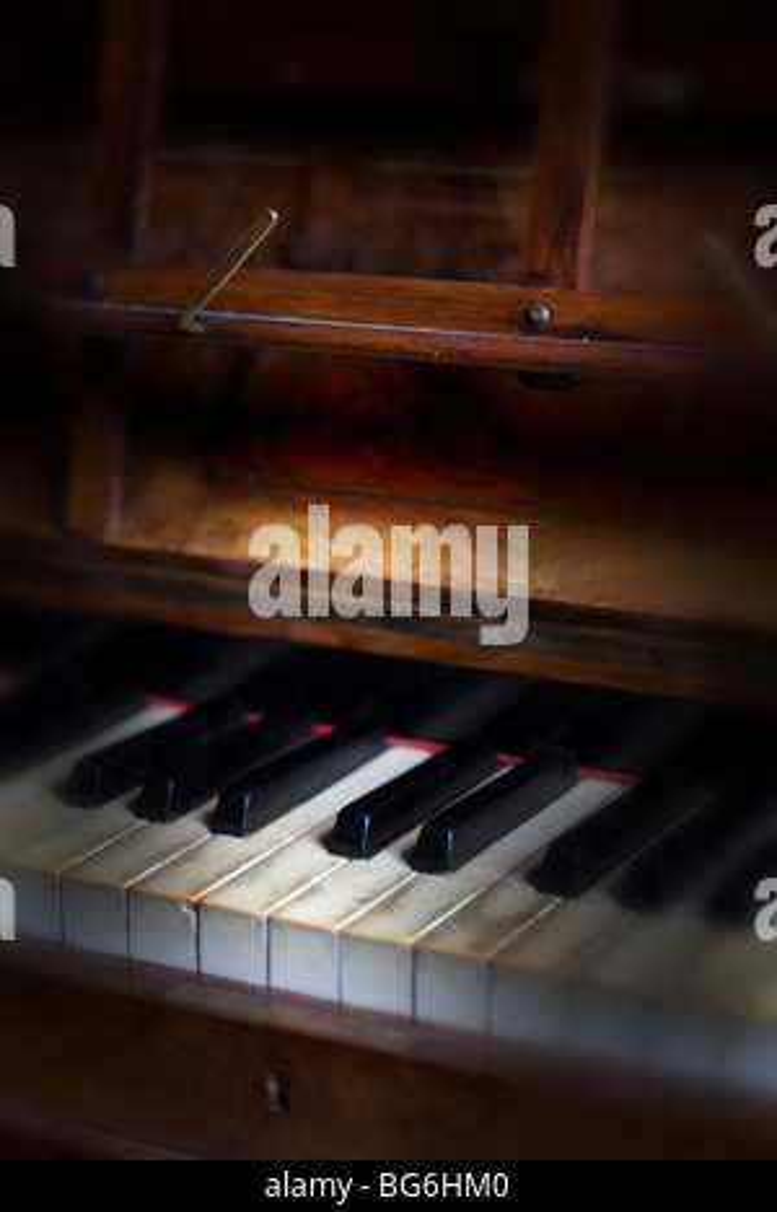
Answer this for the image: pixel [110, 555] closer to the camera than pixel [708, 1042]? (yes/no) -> no
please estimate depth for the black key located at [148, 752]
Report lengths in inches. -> 34.6 inches
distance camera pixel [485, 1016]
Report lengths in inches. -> 29.7 inches
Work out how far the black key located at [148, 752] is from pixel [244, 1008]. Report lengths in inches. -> 5.2 inches
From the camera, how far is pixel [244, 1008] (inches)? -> 30.6 inches
